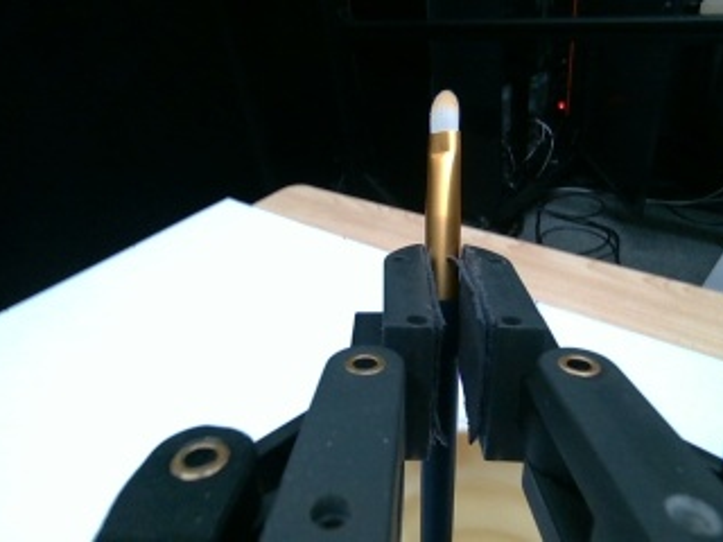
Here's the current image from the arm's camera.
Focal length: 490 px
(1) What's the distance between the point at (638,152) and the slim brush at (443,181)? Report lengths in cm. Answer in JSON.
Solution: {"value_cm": 170}
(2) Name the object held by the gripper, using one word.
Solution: Brush
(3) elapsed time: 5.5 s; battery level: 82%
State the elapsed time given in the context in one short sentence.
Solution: The elapsed time is 5.5 s.
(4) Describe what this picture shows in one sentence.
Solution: A black robotic gripper holds a slim brush with a gold ferrule and pale bristles upright in front of a white surface on a wooden table, with a dark background behind it.
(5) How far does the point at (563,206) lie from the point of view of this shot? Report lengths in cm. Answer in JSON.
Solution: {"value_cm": 180}
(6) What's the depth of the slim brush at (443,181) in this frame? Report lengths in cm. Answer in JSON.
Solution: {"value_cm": 10}
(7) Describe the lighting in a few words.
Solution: Bright white surface, very dark background
